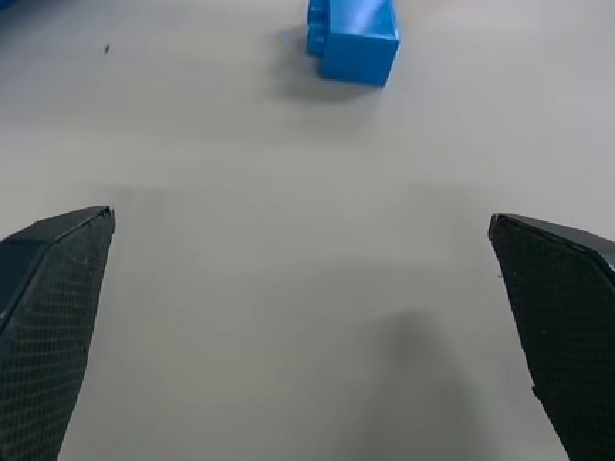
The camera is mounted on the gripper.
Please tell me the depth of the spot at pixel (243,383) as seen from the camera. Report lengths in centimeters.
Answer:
10.0
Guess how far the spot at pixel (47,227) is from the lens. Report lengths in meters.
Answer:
0.079
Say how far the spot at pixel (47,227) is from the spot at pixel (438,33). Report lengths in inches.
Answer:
5.8
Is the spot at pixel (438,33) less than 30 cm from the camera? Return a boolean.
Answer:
True
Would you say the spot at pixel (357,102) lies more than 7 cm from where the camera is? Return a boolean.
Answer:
True
